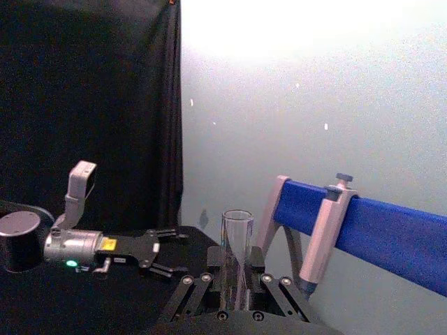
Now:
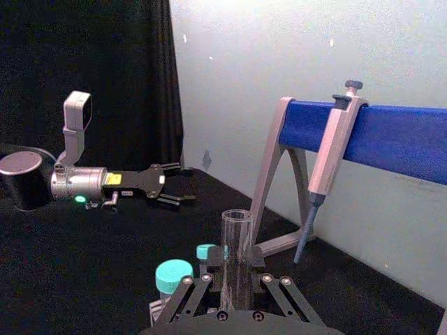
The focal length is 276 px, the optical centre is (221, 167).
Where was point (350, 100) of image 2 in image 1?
[340, 192]
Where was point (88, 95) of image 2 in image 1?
[94, 165]
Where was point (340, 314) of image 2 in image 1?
out of view
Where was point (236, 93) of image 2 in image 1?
[236, 159]
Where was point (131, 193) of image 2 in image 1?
[124, 260]
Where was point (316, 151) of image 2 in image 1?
[309, 235]
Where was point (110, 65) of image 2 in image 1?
[119, 121]
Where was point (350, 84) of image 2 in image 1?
[340, 177]
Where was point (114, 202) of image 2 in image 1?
[105, 270]
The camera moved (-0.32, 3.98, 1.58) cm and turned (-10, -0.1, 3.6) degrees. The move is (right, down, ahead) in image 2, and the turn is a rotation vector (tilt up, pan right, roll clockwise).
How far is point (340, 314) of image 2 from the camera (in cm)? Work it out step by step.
In image 1: out of view, so can't triangulate
Estimated depth ~ 36.2 cm
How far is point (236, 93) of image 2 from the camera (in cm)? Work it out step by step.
In image 1: (236, 159)
Lens distortion: small
With the camera's turn undone = (236, 159) rotated by (10, 0.1, -3.6) degrees = (235, 109)
Parallax in y = 109 - 93 = 16 px
Pixels from centre = 109 - 167 = -58 px
Depth = (focal length * move down - pixels from centre * move ahead) / parallax = (276 * 3.98 - (-58) * 1.58) / 16 = (1098.48 - (-91.64)) / 16 = 1190.12 / 16 = 74.4 cm
